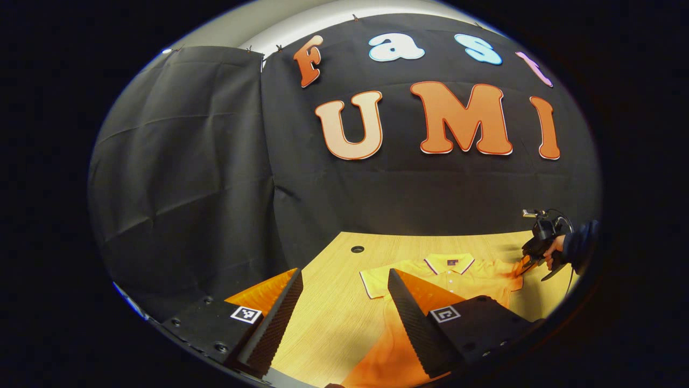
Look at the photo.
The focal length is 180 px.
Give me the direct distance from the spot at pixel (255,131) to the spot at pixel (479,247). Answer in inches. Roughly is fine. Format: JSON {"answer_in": 44}
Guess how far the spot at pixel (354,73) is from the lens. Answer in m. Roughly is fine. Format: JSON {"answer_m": 0.53}
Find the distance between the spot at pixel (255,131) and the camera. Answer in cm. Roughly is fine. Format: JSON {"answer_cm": 70}
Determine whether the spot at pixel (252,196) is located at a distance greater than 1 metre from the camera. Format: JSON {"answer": false}
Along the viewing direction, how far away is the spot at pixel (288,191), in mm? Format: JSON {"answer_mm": 786}
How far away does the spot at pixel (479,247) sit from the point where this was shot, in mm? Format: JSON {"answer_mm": 457}
